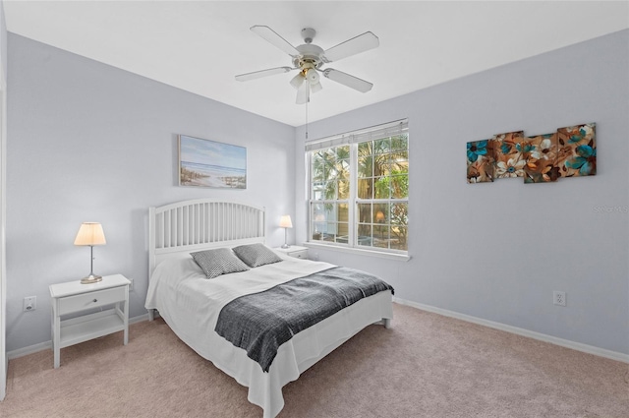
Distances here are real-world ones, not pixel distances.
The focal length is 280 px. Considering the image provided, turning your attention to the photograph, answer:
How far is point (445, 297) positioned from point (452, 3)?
2.80 meters

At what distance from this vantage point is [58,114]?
2.53 m

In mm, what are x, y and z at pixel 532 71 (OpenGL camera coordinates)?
(2037, 1287, -2656)

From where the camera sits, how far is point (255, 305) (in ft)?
6.70

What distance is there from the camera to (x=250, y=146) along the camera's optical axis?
4.14m

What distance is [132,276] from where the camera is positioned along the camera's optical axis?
117 inches

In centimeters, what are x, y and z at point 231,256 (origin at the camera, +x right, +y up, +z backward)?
(-90, -51, -308)

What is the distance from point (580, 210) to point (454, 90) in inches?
65.6

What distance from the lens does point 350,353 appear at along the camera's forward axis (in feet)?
7.90

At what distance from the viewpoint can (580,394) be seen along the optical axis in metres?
1.90

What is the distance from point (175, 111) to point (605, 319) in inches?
183

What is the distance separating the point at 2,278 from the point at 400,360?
2812 millimetres

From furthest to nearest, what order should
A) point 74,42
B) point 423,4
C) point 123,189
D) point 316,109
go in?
point 316,109 > point 123,189 > point 74,42 > point 423,4

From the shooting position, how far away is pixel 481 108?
2.97m

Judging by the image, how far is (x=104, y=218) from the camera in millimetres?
2793

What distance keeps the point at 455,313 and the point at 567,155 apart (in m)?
1.88

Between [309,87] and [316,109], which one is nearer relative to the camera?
[309,87]

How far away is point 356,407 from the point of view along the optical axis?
1.78 m

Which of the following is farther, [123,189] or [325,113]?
[325,113]

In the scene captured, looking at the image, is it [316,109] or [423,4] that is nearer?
[423,4]

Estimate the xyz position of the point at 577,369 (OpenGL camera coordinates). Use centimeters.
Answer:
(202, -123, -219)

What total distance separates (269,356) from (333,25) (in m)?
2.35

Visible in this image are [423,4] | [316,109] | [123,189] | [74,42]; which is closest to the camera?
[423,4]
